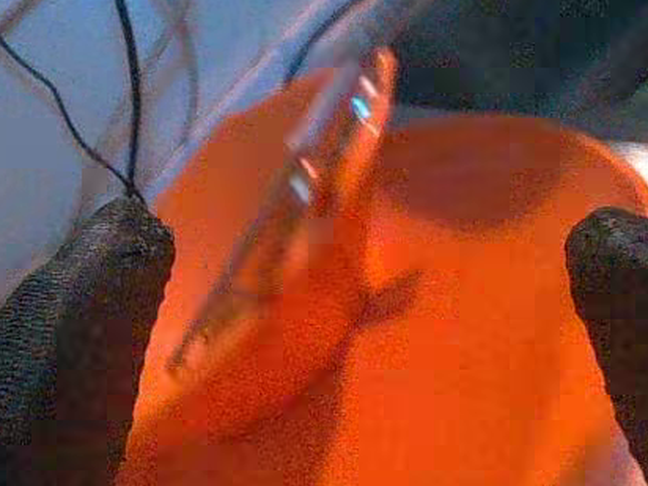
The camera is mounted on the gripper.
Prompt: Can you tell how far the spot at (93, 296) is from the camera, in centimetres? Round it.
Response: About 8 centimeters

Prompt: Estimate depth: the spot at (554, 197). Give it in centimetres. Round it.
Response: About 18 centimeters

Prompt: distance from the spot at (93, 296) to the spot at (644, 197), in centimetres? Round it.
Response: About 12 centimeters

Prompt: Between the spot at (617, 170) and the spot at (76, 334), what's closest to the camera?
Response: The spot at (76, 334)

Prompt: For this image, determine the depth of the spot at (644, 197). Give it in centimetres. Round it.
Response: About 14 centimeters

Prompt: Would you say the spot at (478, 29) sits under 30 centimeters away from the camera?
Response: No

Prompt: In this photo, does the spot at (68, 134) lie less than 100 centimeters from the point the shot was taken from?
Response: Yes

